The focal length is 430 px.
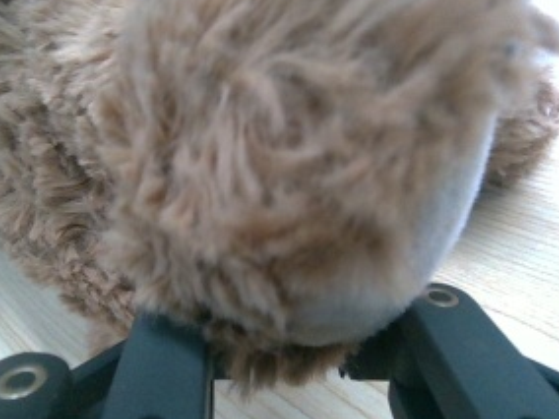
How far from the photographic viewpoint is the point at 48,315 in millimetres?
189

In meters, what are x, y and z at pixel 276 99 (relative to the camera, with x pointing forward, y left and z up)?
(0.059, 0.001, 0.015)

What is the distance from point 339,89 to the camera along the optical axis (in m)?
0.057

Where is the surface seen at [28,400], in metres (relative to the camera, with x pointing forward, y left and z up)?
(0.054, 0.033, -0.025)

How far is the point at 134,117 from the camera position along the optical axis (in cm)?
6.6

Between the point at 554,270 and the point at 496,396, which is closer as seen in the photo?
the point at 496,396

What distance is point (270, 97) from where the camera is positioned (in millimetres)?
59

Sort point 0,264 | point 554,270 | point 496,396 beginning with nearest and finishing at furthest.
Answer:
point 496,396 → point 554,270 → point 0,264

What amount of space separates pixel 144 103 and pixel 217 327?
0.037 m

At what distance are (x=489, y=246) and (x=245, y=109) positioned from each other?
131 mm

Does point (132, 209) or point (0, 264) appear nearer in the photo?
point (132, 209)

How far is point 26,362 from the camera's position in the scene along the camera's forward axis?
6.0 cm

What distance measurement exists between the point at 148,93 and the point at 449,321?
0.060 m

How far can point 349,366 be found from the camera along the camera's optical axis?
0.081 meters

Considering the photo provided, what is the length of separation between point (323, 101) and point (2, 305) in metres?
0.211

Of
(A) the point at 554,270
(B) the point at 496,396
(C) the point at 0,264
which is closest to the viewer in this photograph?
(B) the point at 496,396

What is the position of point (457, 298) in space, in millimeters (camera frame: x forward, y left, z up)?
(77, -31, -15)

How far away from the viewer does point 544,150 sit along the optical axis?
18.0cm

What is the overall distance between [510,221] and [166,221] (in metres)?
0.144

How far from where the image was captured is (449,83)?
55 mm

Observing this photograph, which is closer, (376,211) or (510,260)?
(376,211)

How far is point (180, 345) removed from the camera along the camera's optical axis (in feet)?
0.211
